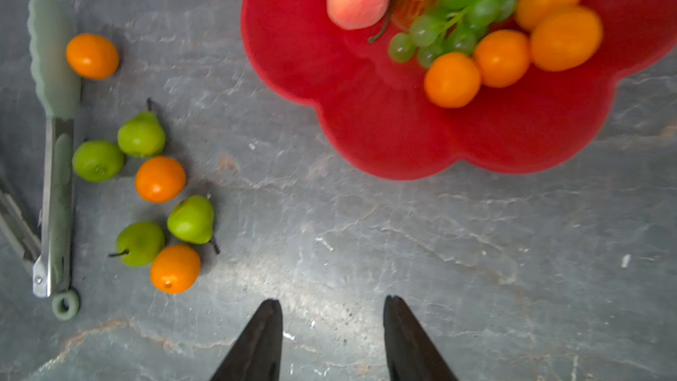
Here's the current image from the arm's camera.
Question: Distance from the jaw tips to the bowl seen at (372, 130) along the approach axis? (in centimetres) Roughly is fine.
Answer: Around 10 centimetres to go.

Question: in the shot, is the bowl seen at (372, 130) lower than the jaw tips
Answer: No.

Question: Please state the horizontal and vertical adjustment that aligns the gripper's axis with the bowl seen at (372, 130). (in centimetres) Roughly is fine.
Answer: Go 2 centimetres to the right and 2 centimetres up.

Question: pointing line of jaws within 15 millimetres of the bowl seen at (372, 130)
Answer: No.

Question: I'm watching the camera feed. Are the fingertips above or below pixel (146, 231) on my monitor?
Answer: In the image, the fingertips are below pixel (146, 231).

